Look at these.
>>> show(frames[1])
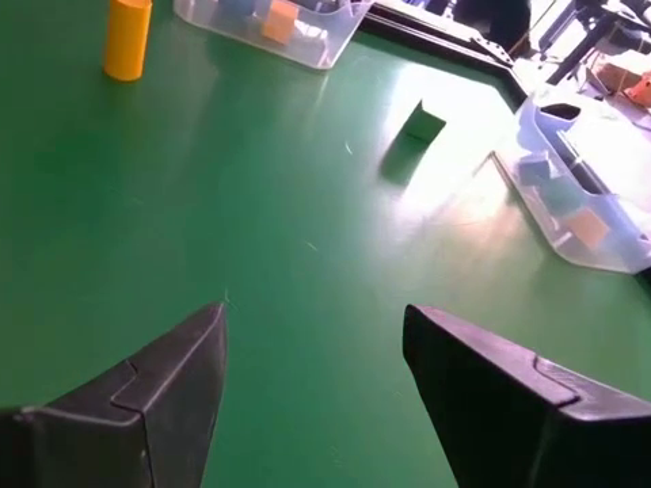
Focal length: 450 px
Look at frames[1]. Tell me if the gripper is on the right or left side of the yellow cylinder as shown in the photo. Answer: right
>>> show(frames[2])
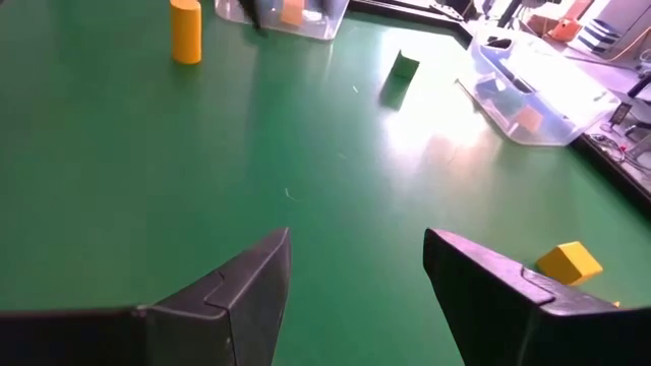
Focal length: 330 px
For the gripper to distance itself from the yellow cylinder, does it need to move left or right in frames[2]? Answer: right
